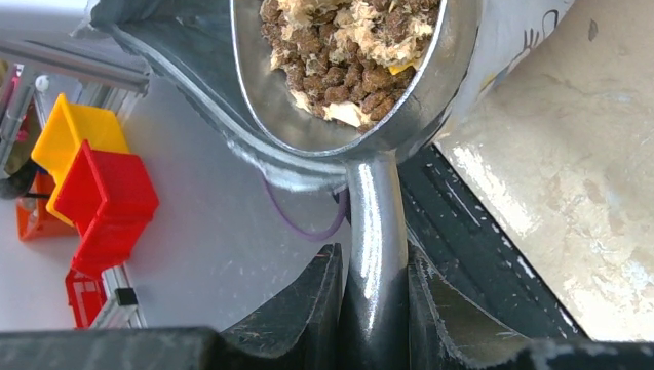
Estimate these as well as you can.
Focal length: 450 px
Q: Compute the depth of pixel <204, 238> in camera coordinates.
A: It's about 587 millimeters away.
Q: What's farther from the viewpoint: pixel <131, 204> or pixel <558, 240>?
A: The farther one is pixel <131, 204>.
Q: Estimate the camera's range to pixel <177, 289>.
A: Around 624 millimeters.
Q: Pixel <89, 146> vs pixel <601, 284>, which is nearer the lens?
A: Pixel <601, 284>, by the look of it.
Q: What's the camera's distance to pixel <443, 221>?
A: Roughly 359 millimeters.
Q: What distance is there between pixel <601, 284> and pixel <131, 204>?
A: Around 579 millimeters, point to point.
